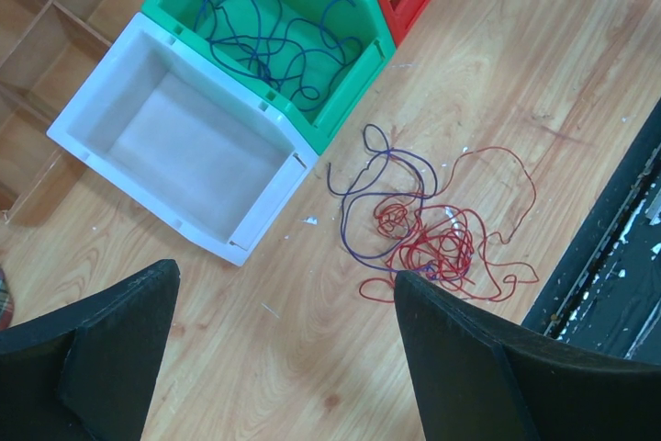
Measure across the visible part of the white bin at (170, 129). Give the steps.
Physical span ≈ 18.2 cm
Edge pixels: (92, 72), (280, 209)
Apparent span = sqrt((280 - 92)^2 + (209 - 72)^2) = 233 px
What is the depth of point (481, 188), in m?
0.386
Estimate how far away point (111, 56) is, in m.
0.303
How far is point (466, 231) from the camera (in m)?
0.383
